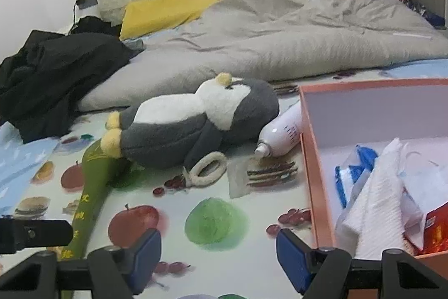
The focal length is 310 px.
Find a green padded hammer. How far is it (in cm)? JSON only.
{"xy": [93, 183], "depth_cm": 49.8}
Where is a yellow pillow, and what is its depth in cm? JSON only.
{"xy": [168, 11], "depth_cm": 169.2}
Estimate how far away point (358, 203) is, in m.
0.318
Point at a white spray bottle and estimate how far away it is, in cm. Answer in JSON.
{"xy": [282, 135], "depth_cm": 50.0}
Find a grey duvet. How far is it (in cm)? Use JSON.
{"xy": [280, 37], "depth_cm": 77.6}
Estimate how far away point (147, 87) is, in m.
0.770
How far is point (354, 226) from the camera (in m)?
0.306
